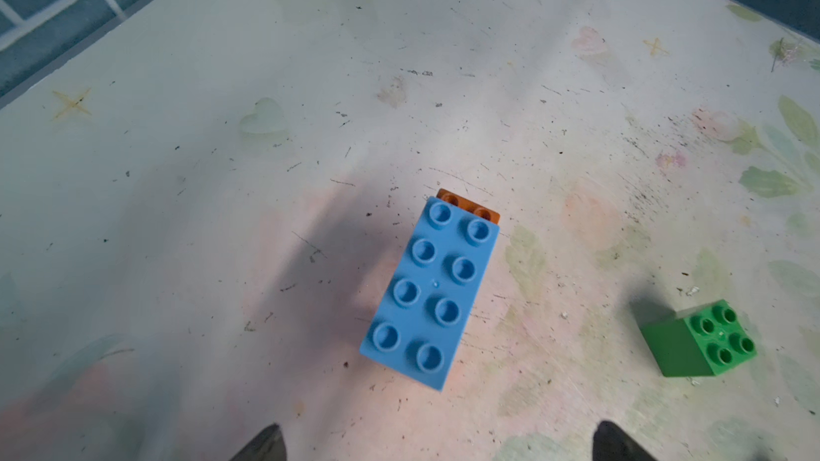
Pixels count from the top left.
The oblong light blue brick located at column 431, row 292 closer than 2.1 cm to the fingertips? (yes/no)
no
